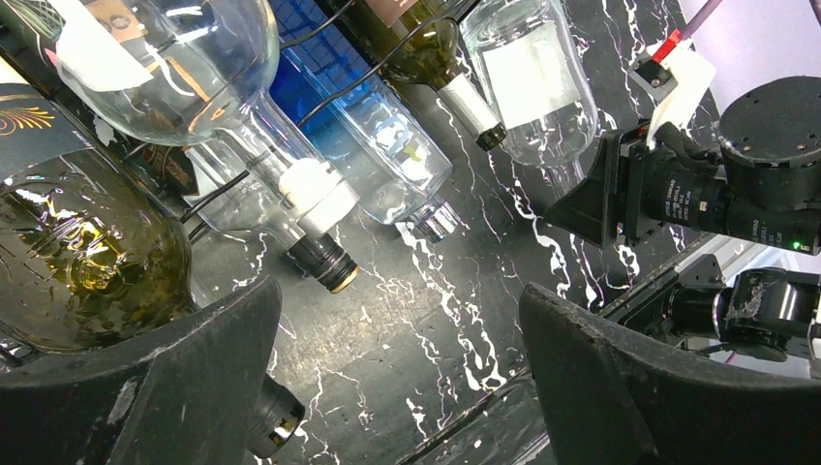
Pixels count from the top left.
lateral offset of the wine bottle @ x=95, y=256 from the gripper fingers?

4.5 in left

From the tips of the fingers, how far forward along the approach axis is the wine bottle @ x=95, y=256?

0.5 in

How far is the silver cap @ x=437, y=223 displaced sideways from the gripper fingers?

1.2 in right

